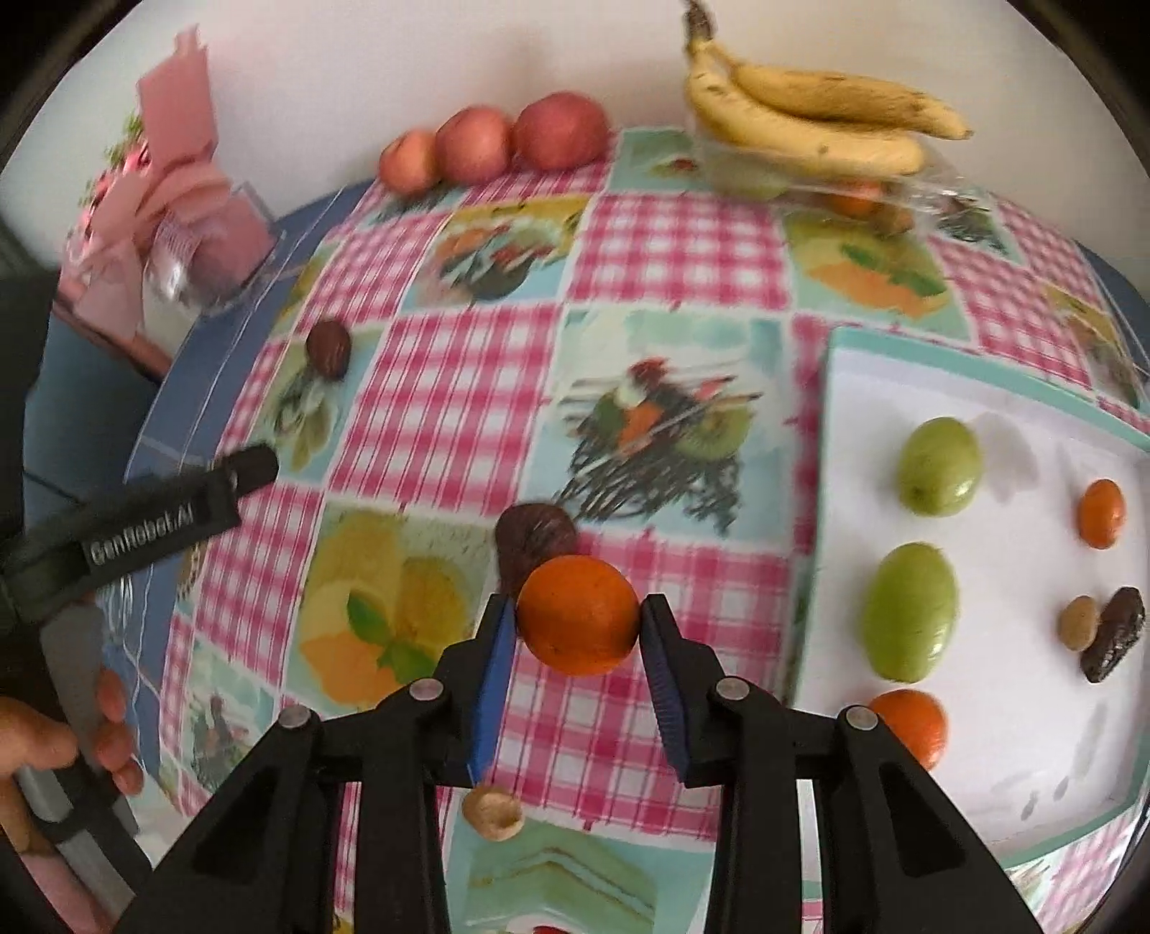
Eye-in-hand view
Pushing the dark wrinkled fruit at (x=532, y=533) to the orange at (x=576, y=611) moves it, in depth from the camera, closer
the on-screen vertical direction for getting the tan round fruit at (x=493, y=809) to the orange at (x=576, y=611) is up
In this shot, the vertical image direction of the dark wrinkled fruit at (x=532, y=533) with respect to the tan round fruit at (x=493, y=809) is up.
